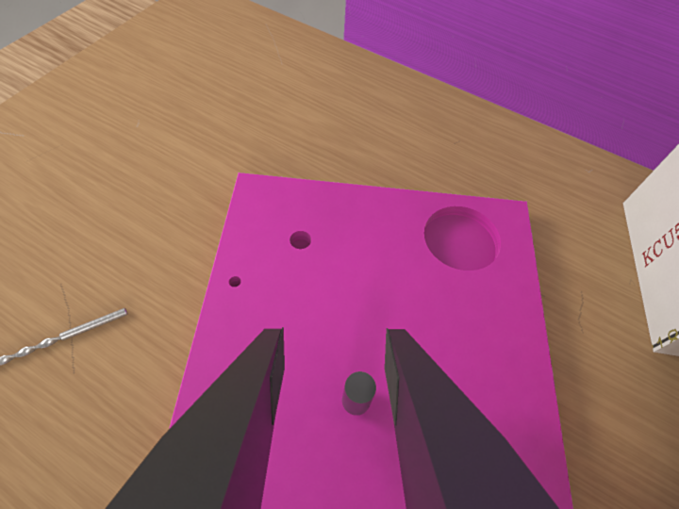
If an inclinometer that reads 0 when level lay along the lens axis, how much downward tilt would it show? 59°
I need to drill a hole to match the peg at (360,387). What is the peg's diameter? 0.4 inches
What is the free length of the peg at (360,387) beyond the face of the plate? 0.8 inches
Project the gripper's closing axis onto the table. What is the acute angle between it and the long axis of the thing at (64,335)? 27°
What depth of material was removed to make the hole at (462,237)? 0.3 inches
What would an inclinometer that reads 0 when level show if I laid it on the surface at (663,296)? 90°
